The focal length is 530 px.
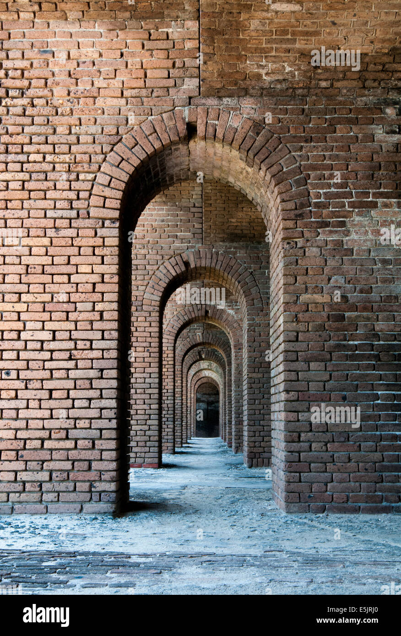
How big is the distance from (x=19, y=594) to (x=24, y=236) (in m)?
3.19

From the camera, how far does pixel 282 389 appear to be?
16.3 feet

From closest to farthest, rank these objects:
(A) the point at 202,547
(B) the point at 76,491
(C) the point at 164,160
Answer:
(A) the point at 202,547 < (B) the point at 76,491 < (C) the point at 164,160

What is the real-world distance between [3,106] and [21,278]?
5.39 ft

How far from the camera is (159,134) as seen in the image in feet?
16.6

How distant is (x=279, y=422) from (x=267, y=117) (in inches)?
115

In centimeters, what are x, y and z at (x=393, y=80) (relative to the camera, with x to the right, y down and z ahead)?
(183, -226, 508)

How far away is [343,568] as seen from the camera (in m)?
3.18

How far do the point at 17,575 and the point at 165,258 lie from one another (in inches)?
285

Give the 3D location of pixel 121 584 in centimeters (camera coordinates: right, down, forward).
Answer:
(-42, 142, 286)

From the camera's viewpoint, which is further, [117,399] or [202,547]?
[117,399]

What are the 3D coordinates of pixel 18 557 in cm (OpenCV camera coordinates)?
(-115, 151, 337)

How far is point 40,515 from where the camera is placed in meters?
4.58

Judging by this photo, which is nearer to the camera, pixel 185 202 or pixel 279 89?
pixel 279 89

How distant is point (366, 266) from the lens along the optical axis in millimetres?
5000

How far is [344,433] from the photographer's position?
15.8ft

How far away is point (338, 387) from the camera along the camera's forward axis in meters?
4.87

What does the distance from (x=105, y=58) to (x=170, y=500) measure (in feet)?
14.7

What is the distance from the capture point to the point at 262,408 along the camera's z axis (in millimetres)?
9258

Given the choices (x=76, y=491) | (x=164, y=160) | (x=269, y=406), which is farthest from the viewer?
(x=269, y=406)

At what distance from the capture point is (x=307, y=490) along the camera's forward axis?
187 inches

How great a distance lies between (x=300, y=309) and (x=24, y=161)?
2917mm

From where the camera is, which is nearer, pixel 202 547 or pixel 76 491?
pixel 202 547
